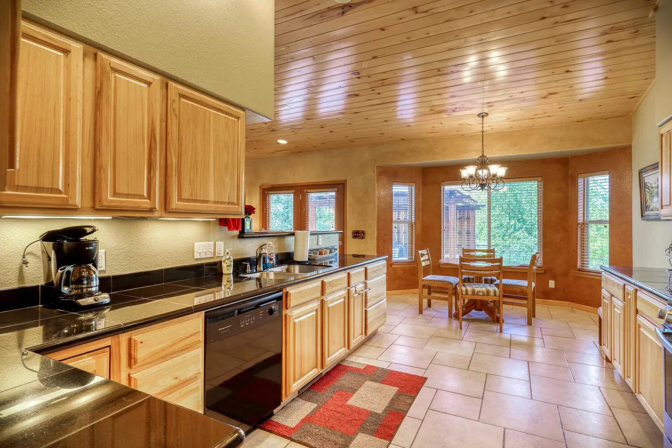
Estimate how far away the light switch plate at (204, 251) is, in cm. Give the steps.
Edge pixels: (193, 250), (214, 250)
Actual size ≈ 14.6 cm
Apparent size = 214 - 193 = 21 px
Focal length ≈ 340 px
Depth = focal length × actual size / apparent size = 340 × 14.6 / 21 = 236.4 cm
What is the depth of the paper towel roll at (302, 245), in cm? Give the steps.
Edge pixels: (302, 230), (300, 261)
Actual size ≈ 30.7 cm
Apparent size = √((302 - 300)² + (261 - 230)²) = 31 px
Depth = focal length × actual size / apparent size = 340 × 30.7 / 31 = 336.7 cm
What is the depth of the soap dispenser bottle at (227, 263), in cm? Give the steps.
Edge pixels: (227, 249), (227, 275)
Actual size ≈ 19.3 cm
Apparent size = 275 - 249 = 26 px
Depth = focal length × actual size / apparent size = 340 × 19.3 / 26 = 252.4 cm
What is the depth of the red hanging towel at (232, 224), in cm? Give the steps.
Edge pixels: (219, 224), (242, 224)
Actual size ≈ 17.7 cm
Apparent size = 242 - 219 = 23 px
Depth = focal length × actual size / apparent size = 340 × 17.7 / 23 = 261.7 cm
